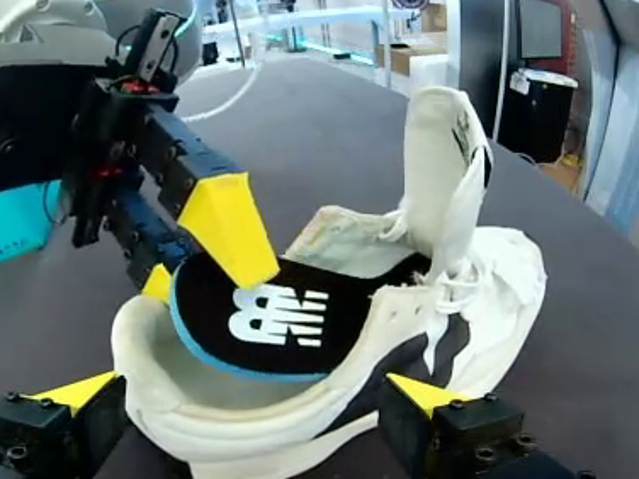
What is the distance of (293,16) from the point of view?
2119 millimetres

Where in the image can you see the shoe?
(463, 269)

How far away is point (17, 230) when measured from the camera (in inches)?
12.51

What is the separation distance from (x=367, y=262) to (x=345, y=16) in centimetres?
241.1

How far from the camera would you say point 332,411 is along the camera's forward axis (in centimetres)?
13.8

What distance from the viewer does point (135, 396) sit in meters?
0.117

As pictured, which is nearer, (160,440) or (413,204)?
(160,440)

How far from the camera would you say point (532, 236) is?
33.0 cm

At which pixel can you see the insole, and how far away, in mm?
(259,320), 127 mm

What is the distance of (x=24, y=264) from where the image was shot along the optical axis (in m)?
0.322

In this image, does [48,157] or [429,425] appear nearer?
[429,425]

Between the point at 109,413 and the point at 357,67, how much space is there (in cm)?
419.9

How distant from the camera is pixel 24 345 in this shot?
0.235m

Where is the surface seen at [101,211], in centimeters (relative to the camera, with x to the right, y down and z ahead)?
(-10.8, -1.5, 15.6)

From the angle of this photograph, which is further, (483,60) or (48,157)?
(483,60)

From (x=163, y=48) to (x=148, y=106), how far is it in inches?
1.02

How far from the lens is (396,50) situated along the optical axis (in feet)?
6.301

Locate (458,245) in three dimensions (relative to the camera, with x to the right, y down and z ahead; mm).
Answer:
(58, 2, 141)

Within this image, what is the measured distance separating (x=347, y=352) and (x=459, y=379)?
0.092m
